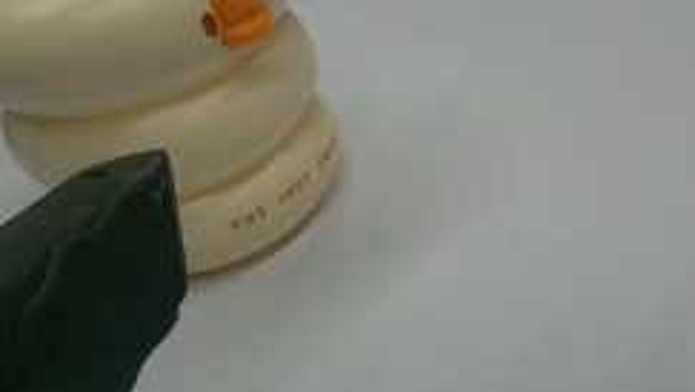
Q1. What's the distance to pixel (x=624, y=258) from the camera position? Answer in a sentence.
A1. Its depth is about 7.0 inches.

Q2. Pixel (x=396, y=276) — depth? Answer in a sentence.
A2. It's 7.7 inches away.

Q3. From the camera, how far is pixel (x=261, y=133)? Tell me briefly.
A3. 7.6 inches from the camera.

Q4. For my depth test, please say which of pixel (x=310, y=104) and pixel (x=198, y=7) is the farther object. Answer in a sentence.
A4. Pixel (x=310, y=104) is the more distant one.

